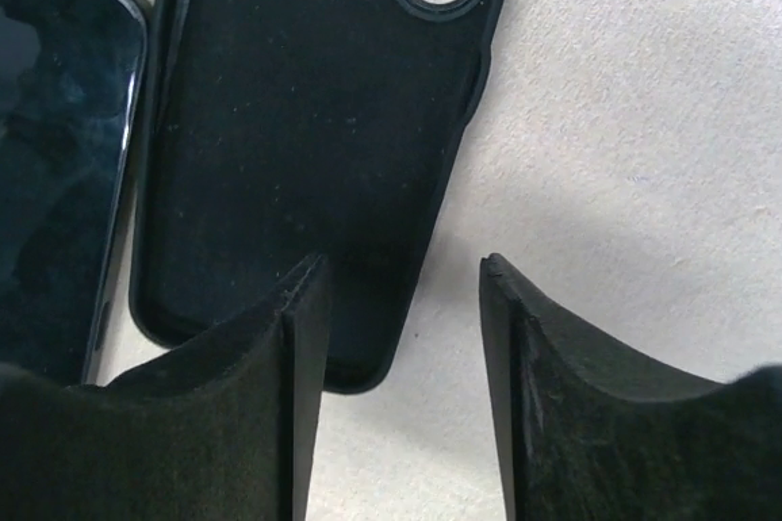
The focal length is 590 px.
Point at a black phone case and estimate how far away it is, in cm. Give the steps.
Position in the image: (318, 75)
Endpoints: (148, 89), (462, 135)
Apparent size = √((462 − 148)² + (135 − 89)²) = 317 px
Actual size ≈ 7.9 cm
Depth = focal length × actual size ÷ apparent size = 590 × 7.9 ÷ 317 = 14.7 cm
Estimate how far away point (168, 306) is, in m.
0.17
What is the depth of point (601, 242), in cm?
15.9
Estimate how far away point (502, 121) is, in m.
0.15
